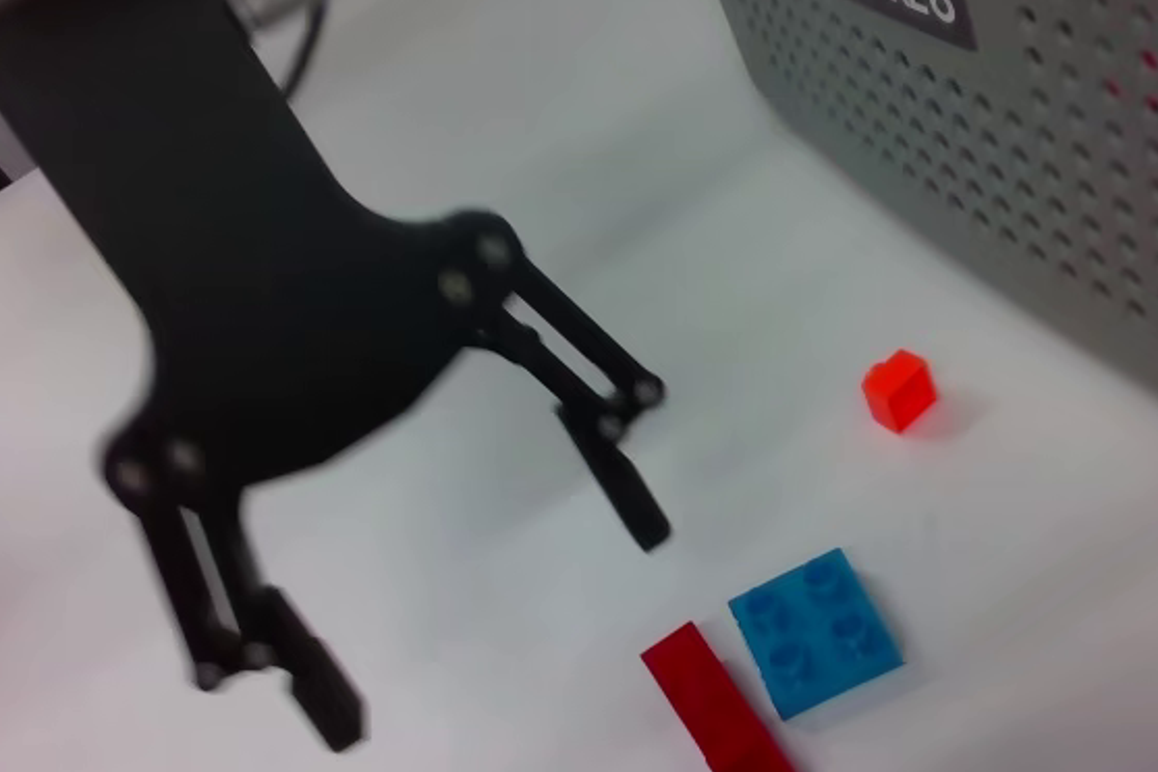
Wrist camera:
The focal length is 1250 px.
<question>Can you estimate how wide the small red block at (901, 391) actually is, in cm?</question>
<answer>1.9 cm</answer>
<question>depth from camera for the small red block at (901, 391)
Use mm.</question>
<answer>332 mm</answer>
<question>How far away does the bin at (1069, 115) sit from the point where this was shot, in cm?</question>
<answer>26.4 cm</answer>
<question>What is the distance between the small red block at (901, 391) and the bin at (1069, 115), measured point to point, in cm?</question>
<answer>9.1 cm</answer>
